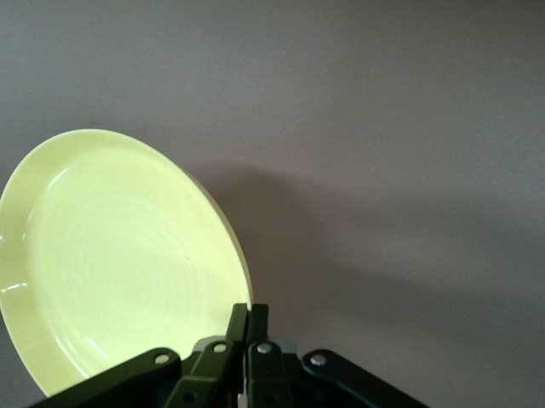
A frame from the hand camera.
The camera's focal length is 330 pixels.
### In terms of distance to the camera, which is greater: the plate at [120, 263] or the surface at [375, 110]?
the surface at [375, 110]

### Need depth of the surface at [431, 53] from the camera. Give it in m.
0.243 m

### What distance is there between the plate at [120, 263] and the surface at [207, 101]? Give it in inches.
6.0 in

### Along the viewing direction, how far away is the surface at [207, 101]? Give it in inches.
11.1 in

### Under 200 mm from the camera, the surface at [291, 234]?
no

